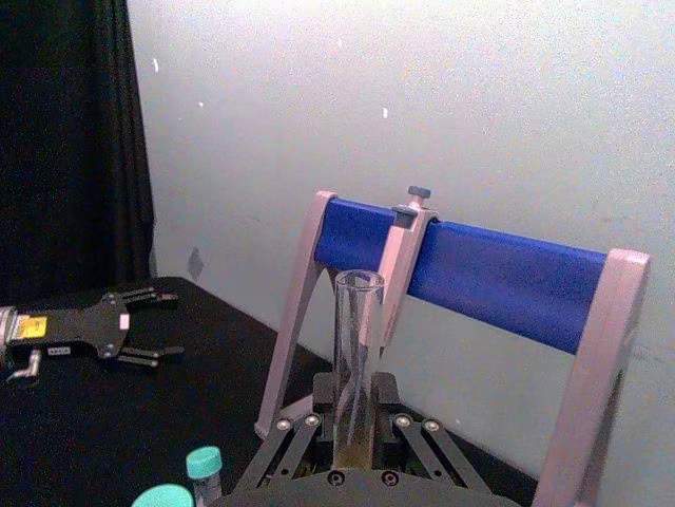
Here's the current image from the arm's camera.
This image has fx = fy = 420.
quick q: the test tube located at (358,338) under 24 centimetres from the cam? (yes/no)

Yes

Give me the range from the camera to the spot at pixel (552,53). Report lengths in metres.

About 0.362 metres

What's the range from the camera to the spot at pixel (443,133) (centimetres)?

About 44.8 centimetres

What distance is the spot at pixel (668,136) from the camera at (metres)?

About 0.318 metres

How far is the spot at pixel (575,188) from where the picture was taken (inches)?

About 14.5 inches

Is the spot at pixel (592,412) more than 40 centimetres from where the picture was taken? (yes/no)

No

